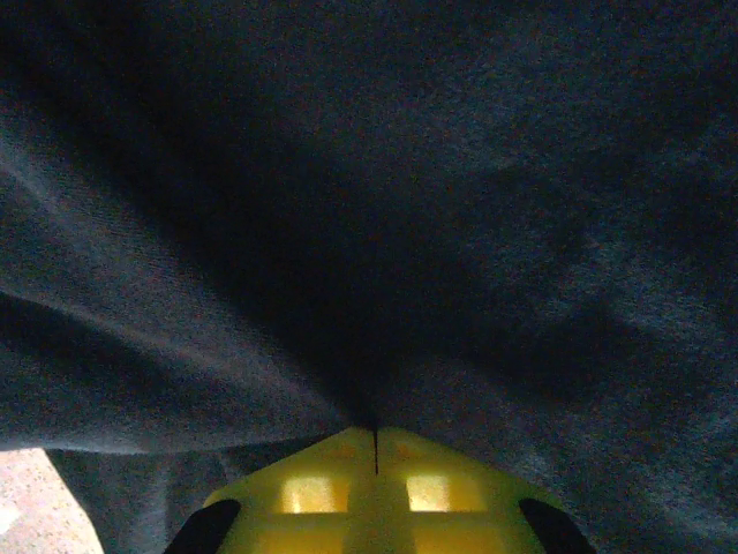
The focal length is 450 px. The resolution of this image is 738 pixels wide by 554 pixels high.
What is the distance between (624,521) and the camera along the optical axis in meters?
0.10

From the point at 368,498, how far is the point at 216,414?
0.08 metres

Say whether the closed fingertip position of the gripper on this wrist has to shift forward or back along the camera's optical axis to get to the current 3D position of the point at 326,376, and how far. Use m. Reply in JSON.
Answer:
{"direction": "forward", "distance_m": 0.023}

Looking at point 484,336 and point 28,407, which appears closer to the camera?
point 484,336

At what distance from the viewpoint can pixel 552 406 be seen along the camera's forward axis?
0.10m

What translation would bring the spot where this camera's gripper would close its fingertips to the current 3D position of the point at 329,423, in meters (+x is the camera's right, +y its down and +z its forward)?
(-0.012, 0.002, 0.025)

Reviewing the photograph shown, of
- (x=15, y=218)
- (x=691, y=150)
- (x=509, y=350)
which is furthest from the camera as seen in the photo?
(x=15, y=218)

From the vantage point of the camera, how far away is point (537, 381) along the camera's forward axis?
9.9 cm

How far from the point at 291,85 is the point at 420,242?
44mm

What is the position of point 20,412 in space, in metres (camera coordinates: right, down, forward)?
(-0.111, 0.042, 0.142)

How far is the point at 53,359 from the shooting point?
141mm

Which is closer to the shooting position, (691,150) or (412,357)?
(691,150)

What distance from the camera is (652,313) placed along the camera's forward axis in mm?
86

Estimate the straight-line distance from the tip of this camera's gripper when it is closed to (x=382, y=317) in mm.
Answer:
31

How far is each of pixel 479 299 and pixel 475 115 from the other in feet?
0.13

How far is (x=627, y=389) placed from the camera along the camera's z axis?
0.09 metres

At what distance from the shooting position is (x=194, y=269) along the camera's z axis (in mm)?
112

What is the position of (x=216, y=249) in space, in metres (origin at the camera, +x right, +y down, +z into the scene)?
(-0.039, -0.008, 0.114)

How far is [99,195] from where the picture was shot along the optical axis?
11.0 centimetres

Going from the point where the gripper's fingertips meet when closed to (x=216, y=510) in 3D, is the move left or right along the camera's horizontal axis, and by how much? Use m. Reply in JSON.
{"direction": "left", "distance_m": 0.022}

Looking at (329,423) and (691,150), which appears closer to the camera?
(691,150)

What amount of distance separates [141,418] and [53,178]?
0.07 m

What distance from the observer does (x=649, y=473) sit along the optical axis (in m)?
0.10

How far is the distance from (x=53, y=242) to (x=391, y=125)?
0.341 feet

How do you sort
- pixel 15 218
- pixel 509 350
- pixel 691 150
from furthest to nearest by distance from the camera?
1. pixel 15 218
2. pixel 509 350
3. pixel 691 150

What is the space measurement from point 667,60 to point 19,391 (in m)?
0.19

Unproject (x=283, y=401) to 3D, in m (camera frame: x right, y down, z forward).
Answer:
(-0.023, 0.032, 0.120)
